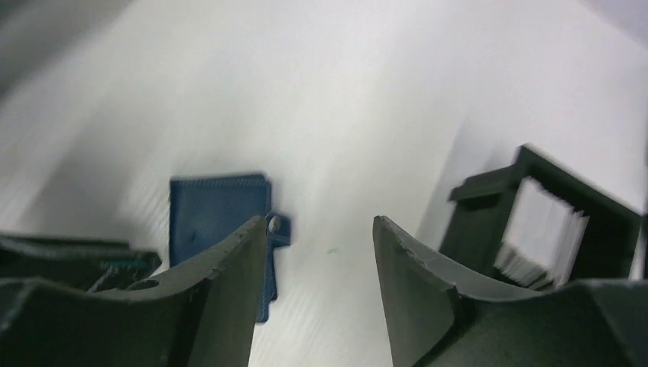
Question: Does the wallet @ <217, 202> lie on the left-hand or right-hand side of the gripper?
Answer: My answer: left.

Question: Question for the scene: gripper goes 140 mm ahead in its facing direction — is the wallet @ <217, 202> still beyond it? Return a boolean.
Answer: false

